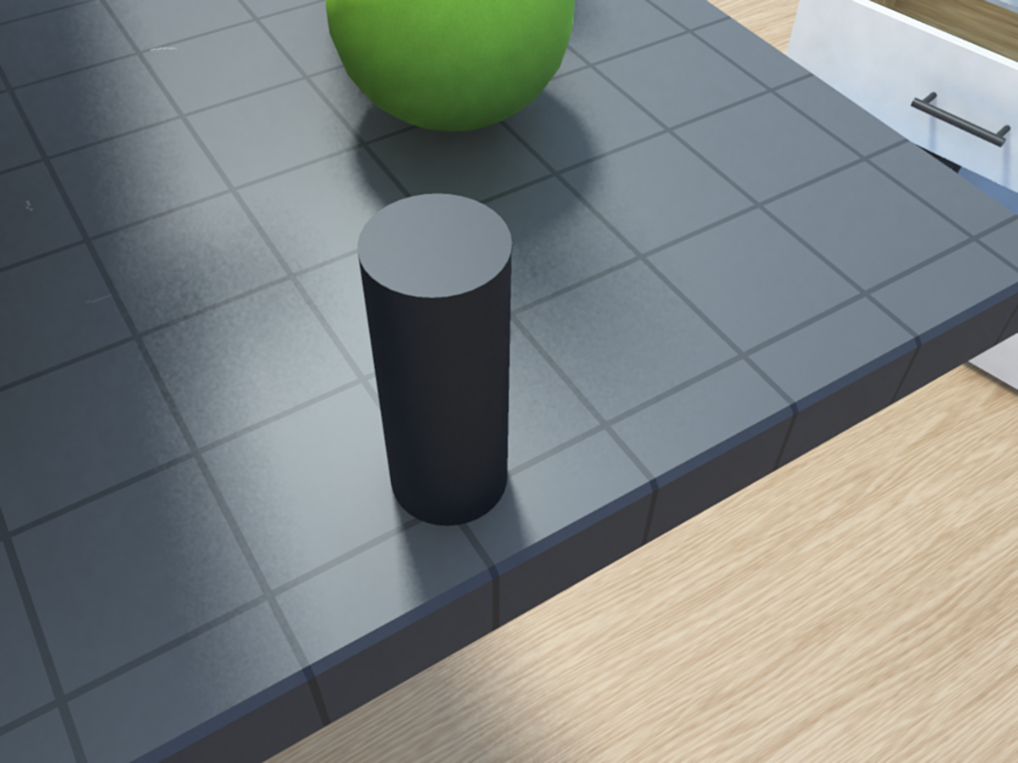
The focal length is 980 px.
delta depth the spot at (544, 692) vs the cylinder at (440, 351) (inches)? Approximately 29.4 in.
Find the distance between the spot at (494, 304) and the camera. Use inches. Approximately 7.0 in.
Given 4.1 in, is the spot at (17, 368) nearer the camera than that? No.
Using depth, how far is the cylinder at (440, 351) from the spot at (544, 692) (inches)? Approximately 31.7 in.
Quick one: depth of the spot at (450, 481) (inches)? Approximately 8.4 in.
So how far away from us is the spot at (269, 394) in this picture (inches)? Approximately 9.9 in.
